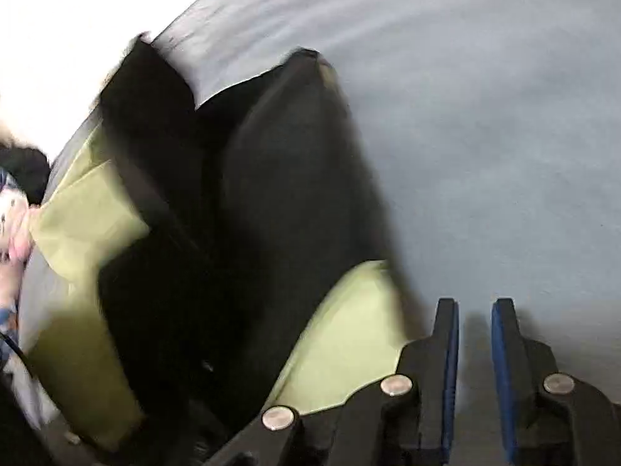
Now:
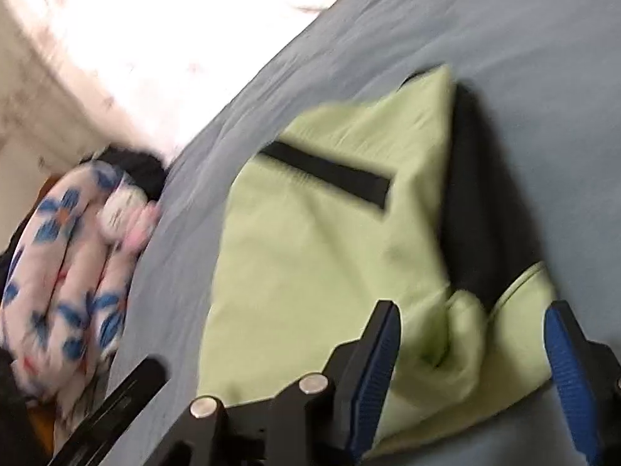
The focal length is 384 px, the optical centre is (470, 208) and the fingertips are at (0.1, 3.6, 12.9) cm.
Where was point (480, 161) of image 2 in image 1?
[331, 140]
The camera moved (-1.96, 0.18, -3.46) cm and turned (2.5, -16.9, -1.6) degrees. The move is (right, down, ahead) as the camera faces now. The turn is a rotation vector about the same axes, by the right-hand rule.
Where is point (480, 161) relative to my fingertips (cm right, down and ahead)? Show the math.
Match in image 1: (331, 140)
Lens distortion: too large to triangulate
Depth by eye ≈ 23.0 cm
Right of the camera = (x − centre x) × depth / focal length = (480 − 470) × 23.0 / 384 = 0.6 cm
Down from the camera = (y − centre y) × depth / focal length = (161 − 208) × 23.0 / 384 = -2.8 cm
From the fingertips = (right, down, depth) − fingertips = (0.6, -2.8, 23.0) − (0.1, 3.6, 12.9) = (0.5, -6.4, 10.1) cm
Between the fingers? no
